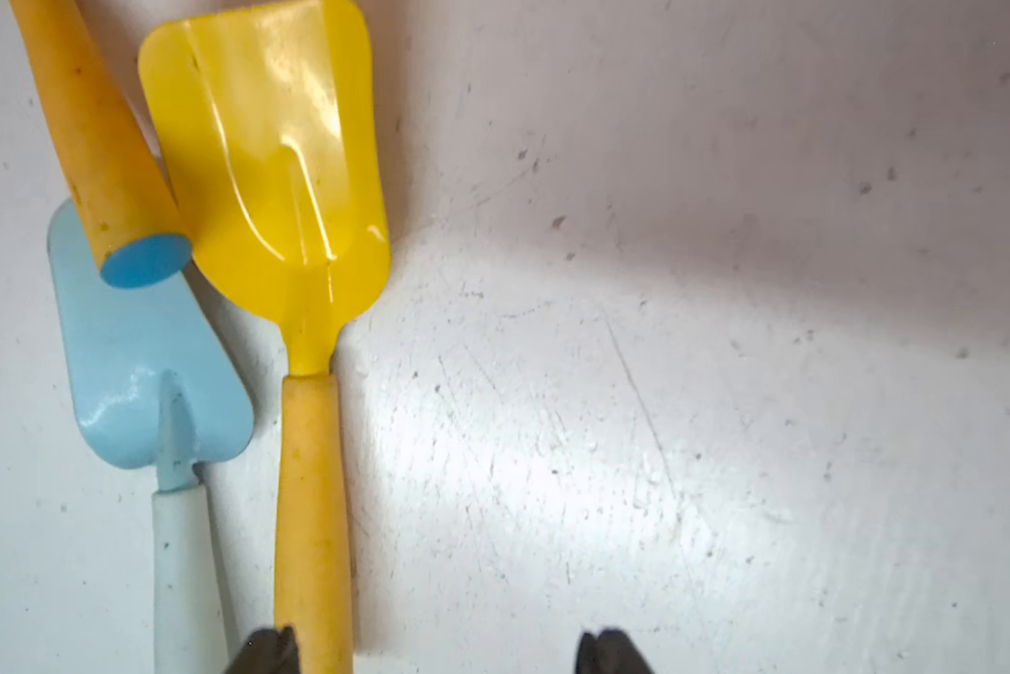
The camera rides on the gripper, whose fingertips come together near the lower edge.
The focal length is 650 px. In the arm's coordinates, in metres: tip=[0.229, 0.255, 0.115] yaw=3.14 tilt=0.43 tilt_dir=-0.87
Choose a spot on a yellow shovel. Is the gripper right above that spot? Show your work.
Yellow shovel: pixel (301, 322)
Going straight down, the gripper lands at: (556, 429)
Offset right in the picture ≈ -0.080 m
Offset up in the picture ≈ 0.027 m
Picture right, in the arm's axes = (cos(yaw), sin(yaw)) = (cos(3.14), sin(3.14)) = (-1.000, 0.002)
Picture up, in the arm's axes = (-sin(yaw), cos(yaw)) = (-0.002, -1.000)
Move = offset right · picture right + offset up · picture up = -0.080 · (-1.000, 0.002) + 0.027 · (-0.002, -1.000) = (0.080, -0.027) m
New position = tip + move = (0.229, 0.255) + (0.080, -0.027) = (0.309, 0.228) m
Distance to move = √(0.080² + (-0.027)²) = 0.084 m
Lined up (within 0.02 m)? 0.084 ≥ 0.02, so no
